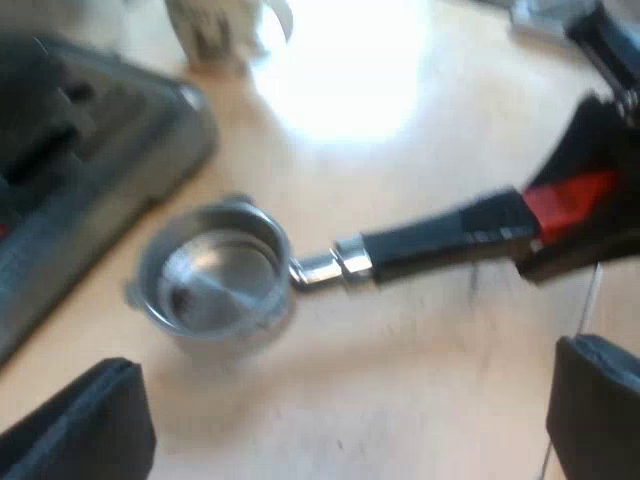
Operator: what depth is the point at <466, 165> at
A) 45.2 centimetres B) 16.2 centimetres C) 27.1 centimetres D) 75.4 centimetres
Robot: A
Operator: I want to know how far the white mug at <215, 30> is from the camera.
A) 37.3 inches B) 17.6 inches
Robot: B
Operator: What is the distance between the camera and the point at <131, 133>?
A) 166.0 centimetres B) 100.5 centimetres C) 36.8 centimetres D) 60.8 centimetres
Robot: C
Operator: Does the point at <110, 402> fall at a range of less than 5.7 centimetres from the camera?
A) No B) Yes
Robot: A
